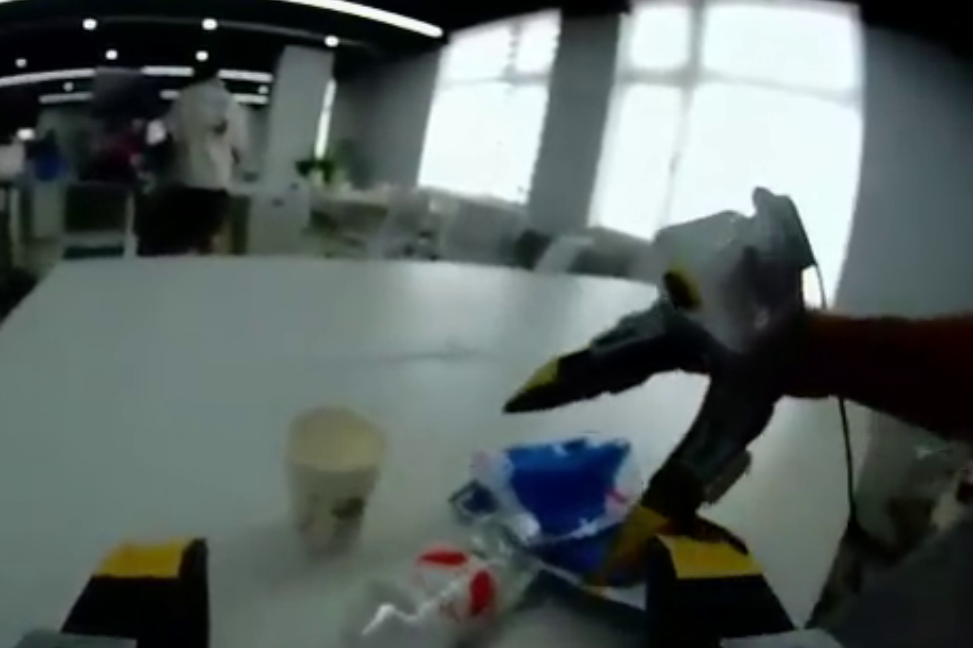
Query: Looking at the picture, what's the actual width of the paper cup in m?
Result: 0.053 meters
Query: how far apart the bottle @ (413, 621) and the paper cup @ (336, 449)
(in m)
Result: 0.131 meters
Query: How far back from the lens is the paper cup in m?
Result: 0.292 meters
